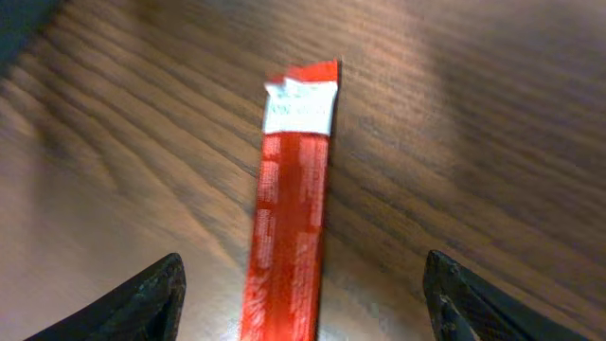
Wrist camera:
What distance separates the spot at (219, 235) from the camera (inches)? 5.4
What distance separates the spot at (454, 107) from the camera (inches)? 5.1
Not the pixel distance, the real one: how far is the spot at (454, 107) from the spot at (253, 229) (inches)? 3.9
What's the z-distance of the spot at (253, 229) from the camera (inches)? 5.1
